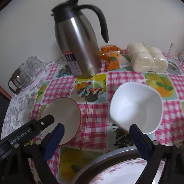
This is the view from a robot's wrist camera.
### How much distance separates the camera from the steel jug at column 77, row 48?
approx. 22.2 cm

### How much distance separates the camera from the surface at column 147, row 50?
approx. 24.1 cm

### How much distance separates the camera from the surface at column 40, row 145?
approx. 5.9 cm

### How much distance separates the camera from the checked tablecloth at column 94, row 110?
approx. 23.0 cm

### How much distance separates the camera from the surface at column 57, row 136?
approx. 8.3 cm

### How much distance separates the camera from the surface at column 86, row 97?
approx. 25.9 cm

